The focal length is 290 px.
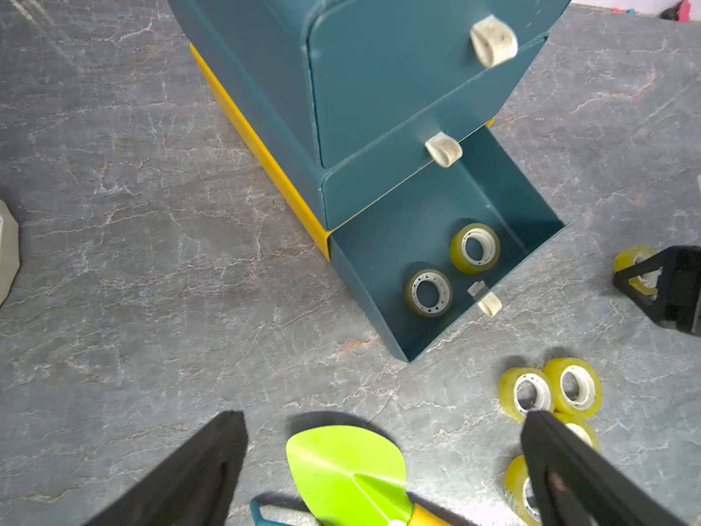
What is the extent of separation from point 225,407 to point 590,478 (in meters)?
0.261

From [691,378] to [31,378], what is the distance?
609 millimetres

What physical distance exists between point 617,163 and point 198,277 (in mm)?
495

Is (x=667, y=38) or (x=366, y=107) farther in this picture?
(x=667, y=38)

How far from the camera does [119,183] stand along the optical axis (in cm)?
30.7

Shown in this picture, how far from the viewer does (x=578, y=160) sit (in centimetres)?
33.8

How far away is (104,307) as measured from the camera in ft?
0.910

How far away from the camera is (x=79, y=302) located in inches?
10.93

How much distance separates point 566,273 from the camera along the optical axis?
299 millimetres

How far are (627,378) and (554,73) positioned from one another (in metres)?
0.365

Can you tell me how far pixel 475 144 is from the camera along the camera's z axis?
0.287 meters

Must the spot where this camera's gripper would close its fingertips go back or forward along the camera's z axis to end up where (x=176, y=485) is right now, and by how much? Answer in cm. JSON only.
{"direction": "back", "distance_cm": 2.2}

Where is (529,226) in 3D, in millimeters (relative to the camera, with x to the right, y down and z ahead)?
(181, -35, 281)

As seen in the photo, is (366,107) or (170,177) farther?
(170,177)

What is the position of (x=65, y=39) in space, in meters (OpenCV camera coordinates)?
(-0.305, -0.226, 0.347)

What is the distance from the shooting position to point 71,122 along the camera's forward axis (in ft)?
1.055

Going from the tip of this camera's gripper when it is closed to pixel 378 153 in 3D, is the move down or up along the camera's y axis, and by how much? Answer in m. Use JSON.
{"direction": "up", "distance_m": 0.106}

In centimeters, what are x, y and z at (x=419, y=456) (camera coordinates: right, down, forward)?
(6.0, 15.6, 25.3)

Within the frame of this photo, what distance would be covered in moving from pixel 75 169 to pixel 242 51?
274 mm

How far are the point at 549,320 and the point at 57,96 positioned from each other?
54.7cm

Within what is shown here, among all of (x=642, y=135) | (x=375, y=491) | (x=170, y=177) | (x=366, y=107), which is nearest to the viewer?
(x=366, y=107)

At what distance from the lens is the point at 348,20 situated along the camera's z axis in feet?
0.274

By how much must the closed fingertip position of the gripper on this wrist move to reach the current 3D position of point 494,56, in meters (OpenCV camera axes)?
(0.053, -0.133, 0.026)

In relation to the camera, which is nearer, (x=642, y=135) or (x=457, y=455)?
(x=457, y=455)

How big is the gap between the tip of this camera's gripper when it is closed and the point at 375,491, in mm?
191

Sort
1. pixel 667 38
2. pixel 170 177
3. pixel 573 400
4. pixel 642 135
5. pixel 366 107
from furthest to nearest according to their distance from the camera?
1. pixel 667 38
2. pixel 642 135
3. pixel 170 177
4. pixel 573 400
5. pixel 366 107

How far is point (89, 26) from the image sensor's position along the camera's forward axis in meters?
0.353
